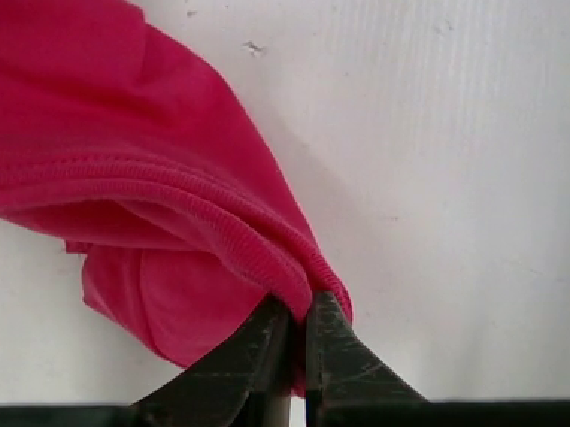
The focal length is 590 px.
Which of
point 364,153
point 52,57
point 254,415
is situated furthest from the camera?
point 364,153

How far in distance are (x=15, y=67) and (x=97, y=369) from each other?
16.1 cm

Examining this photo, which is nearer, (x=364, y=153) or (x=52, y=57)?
(x=52, y=57)

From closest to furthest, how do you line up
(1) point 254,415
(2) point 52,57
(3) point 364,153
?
(1) point 254,415
(2) point 52,57
(3) point 364,153

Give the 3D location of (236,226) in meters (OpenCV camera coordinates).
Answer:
(-0.012, 0.003, 0.145)

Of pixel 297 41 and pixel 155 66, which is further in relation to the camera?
pixel 297 41

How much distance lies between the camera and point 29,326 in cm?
32.5

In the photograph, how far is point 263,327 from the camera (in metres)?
0.11

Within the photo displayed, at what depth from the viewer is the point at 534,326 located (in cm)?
26.3

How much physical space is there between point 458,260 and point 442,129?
0.06 meters

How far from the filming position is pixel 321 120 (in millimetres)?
274

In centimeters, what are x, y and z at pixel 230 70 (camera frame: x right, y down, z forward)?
(-2.5, -6.7, 28.0)

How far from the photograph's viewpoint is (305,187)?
279 mm

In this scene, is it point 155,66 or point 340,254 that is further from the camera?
point 340,254

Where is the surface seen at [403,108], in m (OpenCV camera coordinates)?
(0.054, -0.048, 0.264)

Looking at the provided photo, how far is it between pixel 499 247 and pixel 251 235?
6.25 inches

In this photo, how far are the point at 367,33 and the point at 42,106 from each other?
14.2cm

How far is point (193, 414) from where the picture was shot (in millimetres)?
73

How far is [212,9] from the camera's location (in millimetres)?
278

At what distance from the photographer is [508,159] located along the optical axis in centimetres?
25.6

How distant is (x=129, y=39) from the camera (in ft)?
0.81

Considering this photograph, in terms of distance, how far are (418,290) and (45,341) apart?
204mm

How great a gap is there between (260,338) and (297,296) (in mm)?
29
